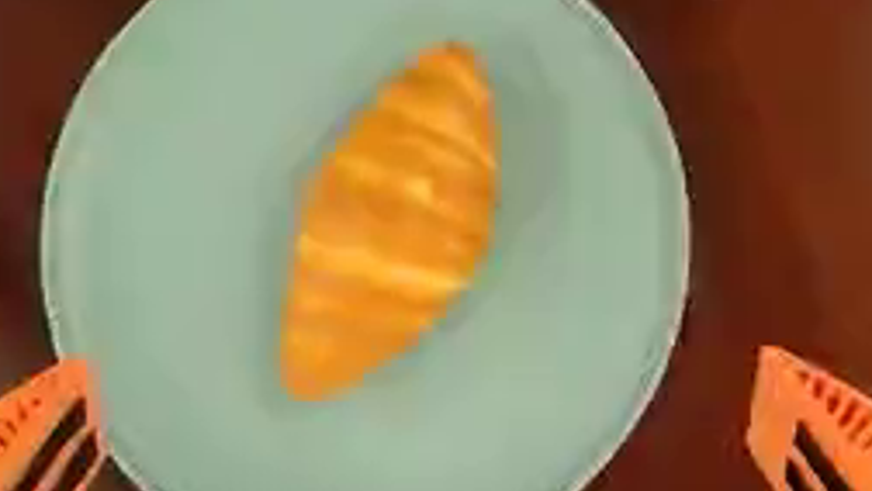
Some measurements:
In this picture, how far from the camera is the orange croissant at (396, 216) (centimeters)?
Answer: Maybe 28.6 cm.
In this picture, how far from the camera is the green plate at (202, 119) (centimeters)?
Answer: Maybe 34.4 cm.
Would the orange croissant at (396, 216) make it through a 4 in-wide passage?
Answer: Yes
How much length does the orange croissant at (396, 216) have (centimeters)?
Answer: close to 11.6 cm
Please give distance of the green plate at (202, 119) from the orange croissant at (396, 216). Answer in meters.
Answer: About 0.108 m apart.
